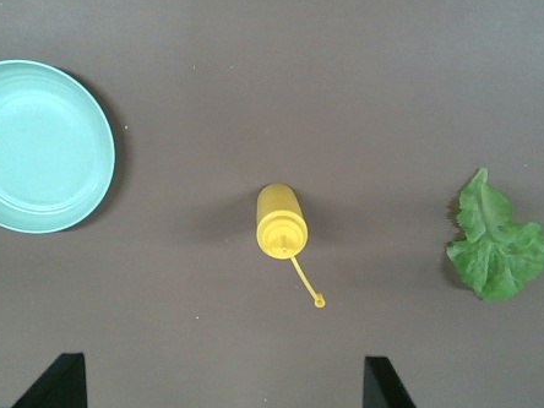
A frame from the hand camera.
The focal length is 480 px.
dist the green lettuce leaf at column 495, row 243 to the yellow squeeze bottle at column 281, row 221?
0.304 m

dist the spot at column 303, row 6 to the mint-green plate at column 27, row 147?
0.357 m

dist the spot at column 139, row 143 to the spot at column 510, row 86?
0.438 m

